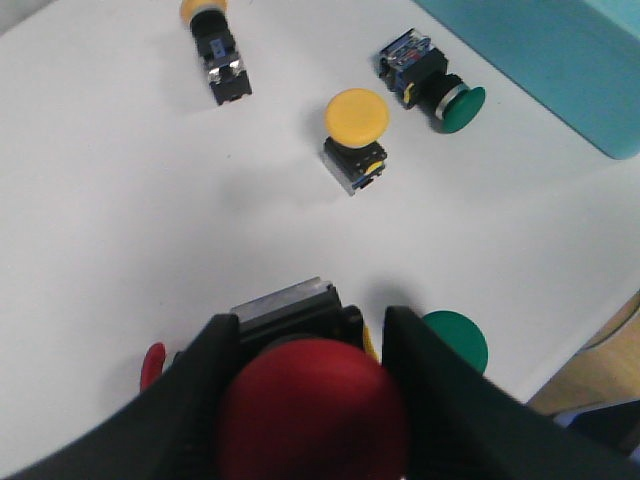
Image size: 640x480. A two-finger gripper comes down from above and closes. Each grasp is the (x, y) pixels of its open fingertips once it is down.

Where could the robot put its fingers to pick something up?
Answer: [[394, 113], [455, 71]]

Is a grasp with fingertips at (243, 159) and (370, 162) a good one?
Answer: No

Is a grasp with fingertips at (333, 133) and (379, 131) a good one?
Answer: No

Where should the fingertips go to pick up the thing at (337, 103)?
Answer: [[310, 141], [402, 138]]

